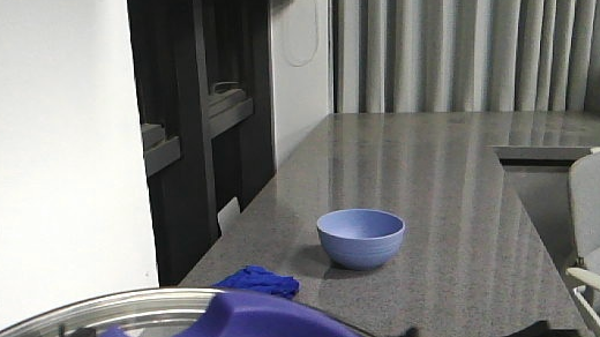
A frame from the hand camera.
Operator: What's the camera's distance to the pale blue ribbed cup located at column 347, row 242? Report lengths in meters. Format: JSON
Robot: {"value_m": 0.912}
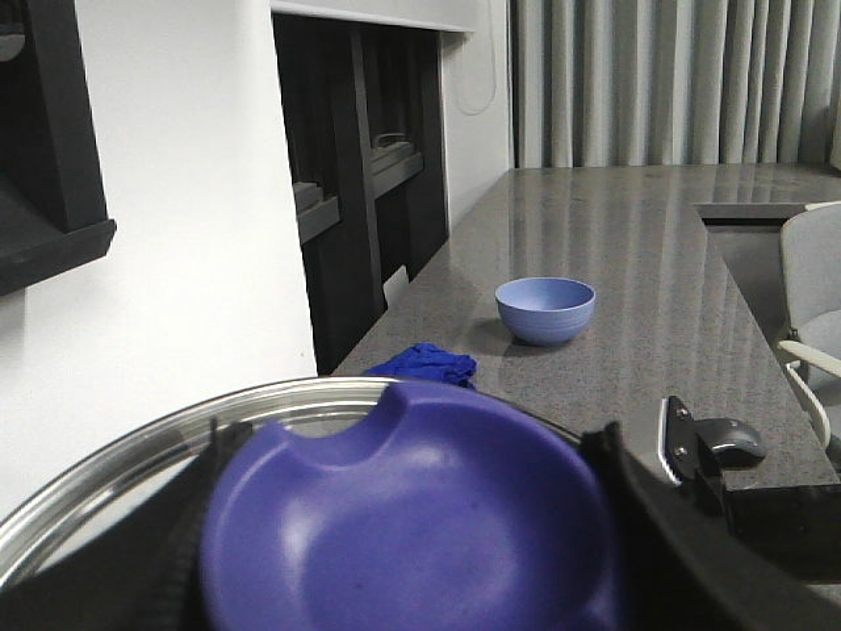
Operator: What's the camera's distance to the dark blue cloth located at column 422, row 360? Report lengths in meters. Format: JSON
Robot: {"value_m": 0.866}
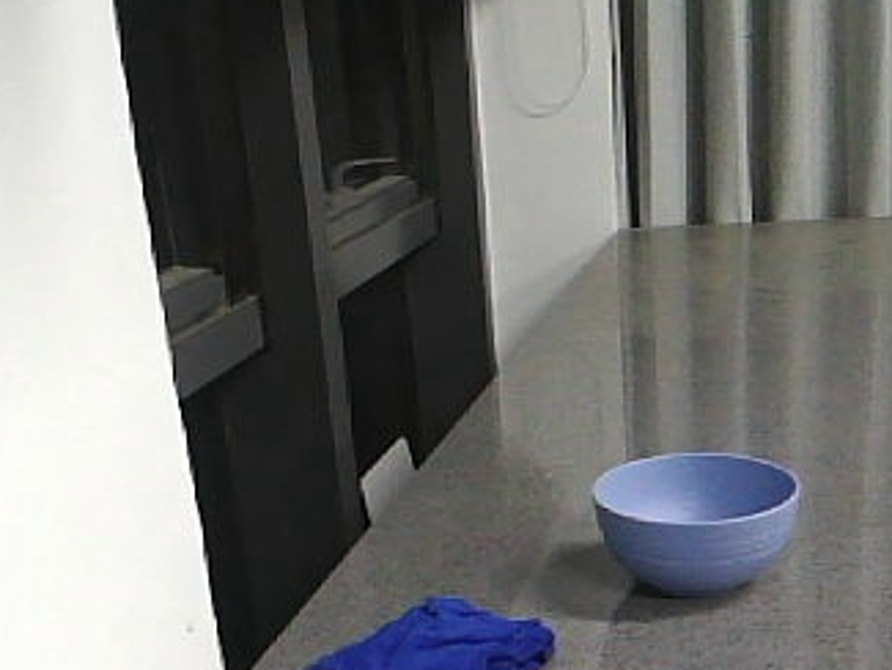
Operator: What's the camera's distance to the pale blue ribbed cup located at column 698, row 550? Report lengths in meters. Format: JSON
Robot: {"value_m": 0.915}
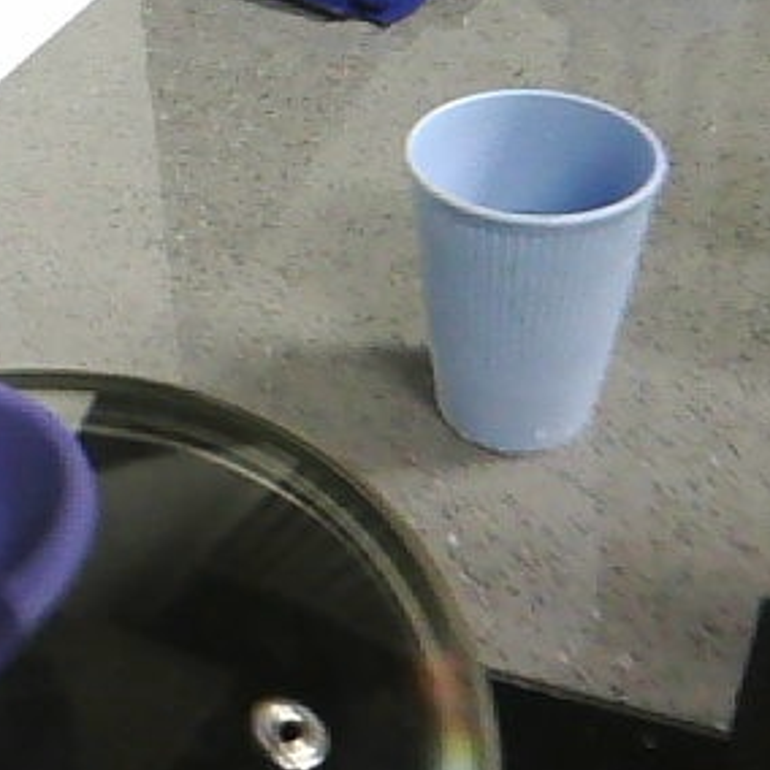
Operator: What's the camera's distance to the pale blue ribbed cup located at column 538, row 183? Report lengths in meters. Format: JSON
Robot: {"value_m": 0.465}
